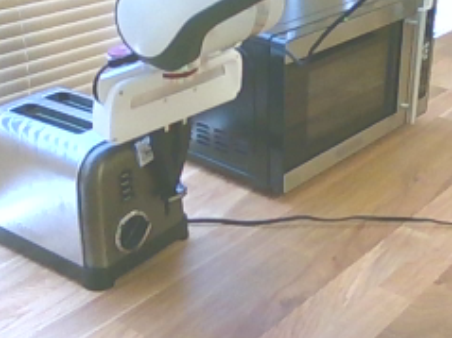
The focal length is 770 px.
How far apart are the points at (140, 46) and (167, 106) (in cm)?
19.0
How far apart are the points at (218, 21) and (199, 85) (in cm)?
25.6
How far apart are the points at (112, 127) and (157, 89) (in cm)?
6.9
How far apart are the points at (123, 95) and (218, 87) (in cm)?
14.2
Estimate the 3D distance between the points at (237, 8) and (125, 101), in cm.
24.2
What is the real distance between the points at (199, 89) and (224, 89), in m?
0.04
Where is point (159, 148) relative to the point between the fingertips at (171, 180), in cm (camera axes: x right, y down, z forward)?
-0.9, -3.9, -4.5
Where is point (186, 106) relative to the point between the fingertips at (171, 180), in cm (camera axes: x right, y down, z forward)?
2.5, -8.7, -6.6
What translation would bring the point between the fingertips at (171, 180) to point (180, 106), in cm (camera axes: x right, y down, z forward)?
1.9, -8.6, -7.3
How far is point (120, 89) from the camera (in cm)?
82.1
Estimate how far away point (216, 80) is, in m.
0.92
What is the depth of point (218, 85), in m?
0.93
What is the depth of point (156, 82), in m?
0.85
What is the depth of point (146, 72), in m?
0.84
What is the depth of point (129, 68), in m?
0.84
